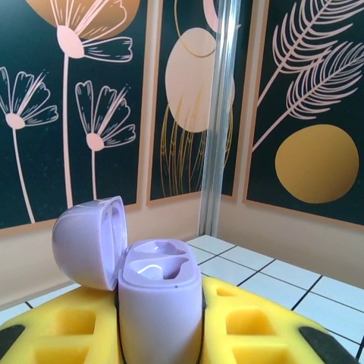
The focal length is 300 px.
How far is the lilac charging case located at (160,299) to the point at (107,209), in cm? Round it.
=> 3 centimeters
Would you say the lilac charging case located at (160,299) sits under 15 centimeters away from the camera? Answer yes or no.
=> Yes
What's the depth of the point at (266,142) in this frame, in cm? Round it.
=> 77 centimeters
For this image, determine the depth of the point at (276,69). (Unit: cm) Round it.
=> 74 centimeters
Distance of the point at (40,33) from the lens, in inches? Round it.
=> 17 inches
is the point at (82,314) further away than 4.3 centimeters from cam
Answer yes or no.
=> Yes
